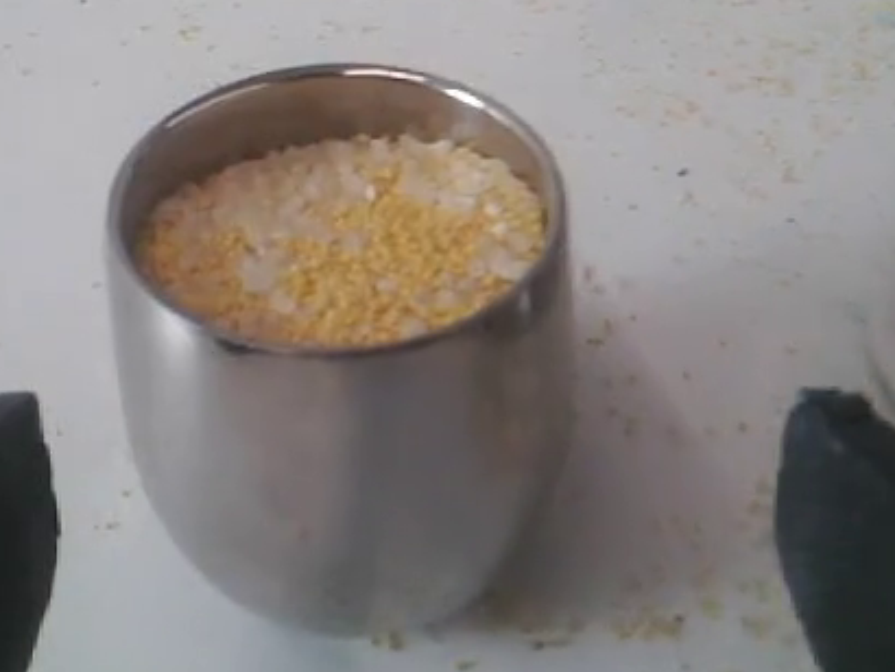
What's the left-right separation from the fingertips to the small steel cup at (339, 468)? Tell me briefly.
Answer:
For the small steel cup at (339, 468): 0.4 in left.
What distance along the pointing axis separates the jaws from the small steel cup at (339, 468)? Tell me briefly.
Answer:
0.7 in from the fingertips.
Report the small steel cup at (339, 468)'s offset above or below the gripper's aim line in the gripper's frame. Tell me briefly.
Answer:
Approximately 0.5 in down.
